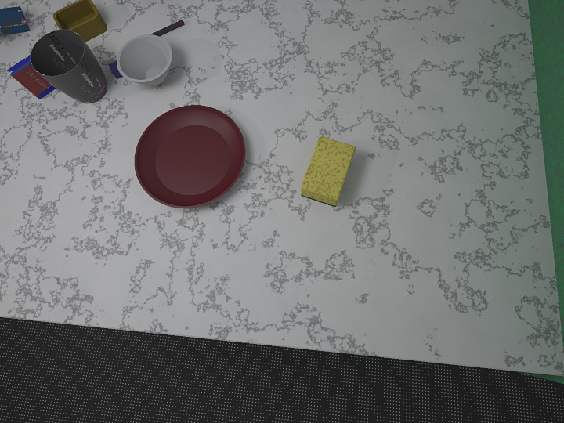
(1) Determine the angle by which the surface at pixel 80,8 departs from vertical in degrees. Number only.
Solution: 0
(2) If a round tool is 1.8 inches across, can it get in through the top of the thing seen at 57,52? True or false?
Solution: true
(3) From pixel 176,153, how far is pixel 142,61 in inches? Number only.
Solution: 7.2
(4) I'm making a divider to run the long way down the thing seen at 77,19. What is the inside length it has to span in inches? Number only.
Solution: 2.5
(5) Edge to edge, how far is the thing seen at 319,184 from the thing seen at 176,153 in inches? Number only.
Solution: 3.8
